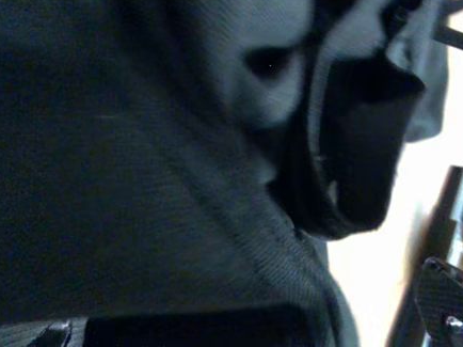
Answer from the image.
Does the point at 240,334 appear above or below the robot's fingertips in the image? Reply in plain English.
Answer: The point at 240,334 appears below the robot's fingertips in the image.
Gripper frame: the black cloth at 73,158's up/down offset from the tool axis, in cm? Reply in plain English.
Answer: Moving 3.8 centimeters up aligns it.
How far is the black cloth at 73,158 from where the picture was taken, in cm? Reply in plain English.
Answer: Its depth is about 7.6 centimeters.
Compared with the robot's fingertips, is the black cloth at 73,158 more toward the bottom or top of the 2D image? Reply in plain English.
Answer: The black cloth at 73,158 is nearer the top of the 2D image than the robot's fingertips.
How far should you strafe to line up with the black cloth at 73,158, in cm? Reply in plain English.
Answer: About 3.9 centimeters to the left.
